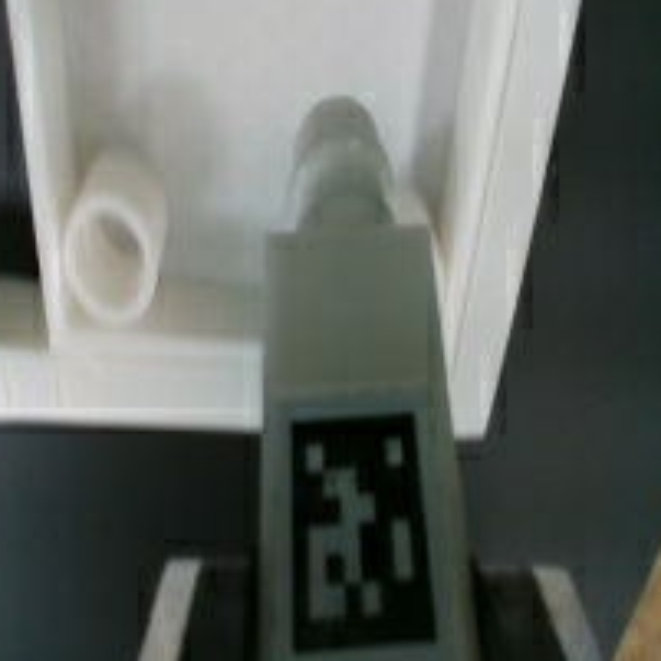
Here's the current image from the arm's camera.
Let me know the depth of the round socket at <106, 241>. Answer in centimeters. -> 21.5 cm.
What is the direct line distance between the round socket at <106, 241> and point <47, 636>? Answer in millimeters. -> About 170 mm apart.
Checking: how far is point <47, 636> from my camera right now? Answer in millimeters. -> Approximately 307 mm.
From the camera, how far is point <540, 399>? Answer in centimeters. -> 27.7 cm or so.
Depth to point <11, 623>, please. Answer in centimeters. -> About 30.1 cm from the camera.
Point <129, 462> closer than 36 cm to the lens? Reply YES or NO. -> YES.
